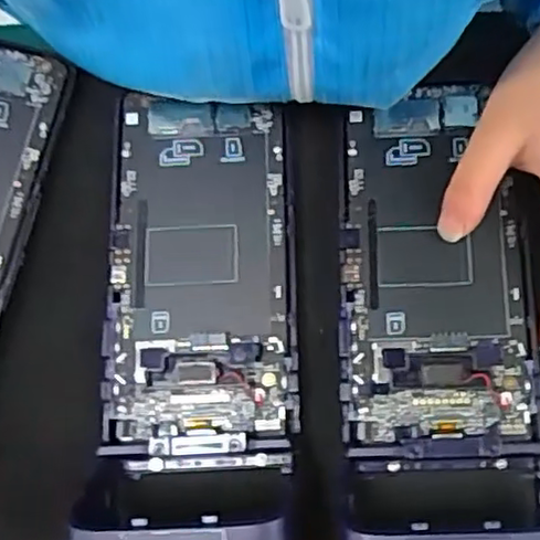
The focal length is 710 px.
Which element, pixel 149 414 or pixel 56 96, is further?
pixel 56 96

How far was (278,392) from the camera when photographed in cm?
29.2

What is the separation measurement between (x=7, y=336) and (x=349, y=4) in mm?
201

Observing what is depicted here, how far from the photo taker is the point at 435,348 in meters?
0.286

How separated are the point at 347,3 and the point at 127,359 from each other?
0.549ft

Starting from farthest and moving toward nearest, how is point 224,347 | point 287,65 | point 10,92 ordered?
1. point 10,92
2. point 224,347
3. point 287,65

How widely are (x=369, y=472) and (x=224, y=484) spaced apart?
61 millimetres

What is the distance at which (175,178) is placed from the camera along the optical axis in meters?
0.321

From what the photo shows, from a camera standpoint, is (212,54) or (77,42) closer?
(212,54)

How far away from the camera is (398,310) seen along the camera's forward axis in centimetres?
29.2

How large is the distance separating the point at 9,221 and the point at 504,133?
216 millimetres

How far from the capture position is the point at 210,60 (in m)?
0.281

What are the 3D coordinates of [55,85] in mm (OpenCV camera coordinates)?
(-96, -84, 339)

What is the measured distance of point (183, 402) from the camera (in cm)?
29.8

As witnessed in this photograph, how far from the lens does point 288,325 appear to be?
0.299m

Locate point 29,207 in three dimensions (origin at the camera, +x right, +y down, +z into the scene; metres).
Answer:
(-0.105, -0.028, 0.330)

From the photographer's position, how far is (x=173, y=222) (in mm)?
316

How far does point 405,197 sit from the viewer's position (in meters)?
0.304

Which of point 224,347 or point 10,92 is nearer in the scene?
point 224,347

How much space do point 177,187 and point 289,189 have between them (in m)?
0.050

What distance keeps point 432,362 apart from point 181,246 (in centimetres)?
11.8

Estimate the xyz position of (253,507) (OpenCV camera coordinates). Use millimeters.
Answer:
(-6, 98, 295)

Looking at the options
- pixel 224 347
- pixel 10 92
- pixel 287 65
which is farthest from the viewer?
pixel 10 92
